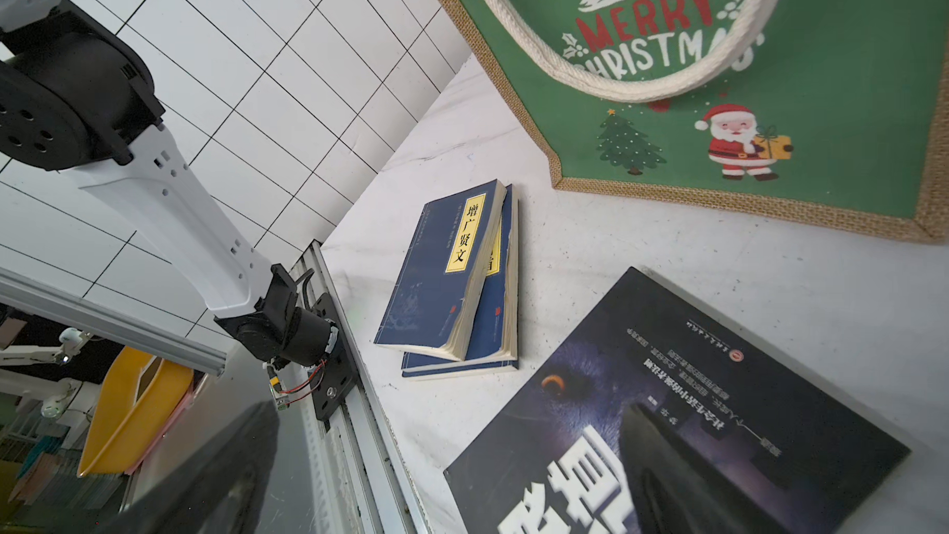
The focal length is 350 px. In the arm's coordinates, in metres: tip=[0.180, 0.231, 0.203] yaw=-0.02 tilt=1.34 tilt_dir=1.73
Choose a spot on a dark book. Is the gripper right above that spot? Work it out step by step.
Dark book: at (660, 431)
Spot straight below the gripper: (648, 529)
Gap right in the image ≈ 0.047 m
Gap up in the image ≈ -0.007 m, after correcting for the viewing angle (in raw pixels, the point is above the landing spot)
Image right, in the arm's axes = (cos(yaw), sin(yaw)) = (cos(-0.02), sin(-0.02)) = (1.000, -0.020)
Image up, in the arm's axes = (-sin(yaw), cos(yaw)) = (0.020, 1.000)
Move = gap right * image right + gap up * image up = 0.047 * (1.000, -0.020) + (-0.007) * (0.020, 1.000) = (0.047, -0.008) m
Target = tip + move = (0.180, 0.231) + (0.047, -0.008) = (0.227, 0.223) m
Length of the move = sqrt(0.047^2 + (-0.008)^2) = 0.048 m
Lined up (within 0.02 m)? 0.048 >= 0.02, so no
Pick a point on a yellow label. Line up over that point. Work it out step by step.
Yellow label: at (473, 205)
Spot straight below the gripper: (648, 529)
Gap right in the image ≈ -0.074 m
Gap up in the image ≈ 0.271 m
Image right, in the arm's axes = (cos(yaw), sin(yaw)) = (cos(-0.02), sin(-0.02)) = (1.000, -0.020)
Image up, in the arm's axes = (-sin(yaw), cos(yaw)) = (0.020, 1.000)
Move = gap right * image right + gap up * image up = -0.074 * (1.000, -0.020) + 0.271 * (0.020, 1.000) = (-0.069, 0.272) m
Target = tip + move = (0.180, 0.231) + (-0.069, 0.272) = (0.111, 0.503) m
Length of the move = sqrt((-0.069)^2 + 0.272^2) = 0.281 m
Lined up before the move (within 0.02 m)? 0.281 >= 0.02, so no
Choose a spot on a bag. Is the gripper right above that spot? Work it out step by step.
Bag: at (816, 86)
Spot straight below the gripper: (648, 529)
Gap right in the image ≈ 0.161 m
Gap up in the image ≈ 0.133 m
Image right, in the arm's axes = (cos(yaw), sin(yaw)) = (cos(-0.02), sin(-0.02)) = (1.000, -0.020)
Image up, in the arm's axes = (-sin(yaw), cos(yaw)) = (0.020, 1.000)
Move = gap right * image right + gap up * image up = 0.161 * (1.000, -0.020) + 0.133 * (0.020, 1.000) = (0.164, 0.130) m
Target = tip + move = (0.180, 0.231) + (0.164, 0.130) = (0.344, 0.361) m
Length of the move = sqrt(0.164^2 + 0.130^2) = 0.209 m
Lined up (within 0.02 m)? 0.209 >= 0.02, so no
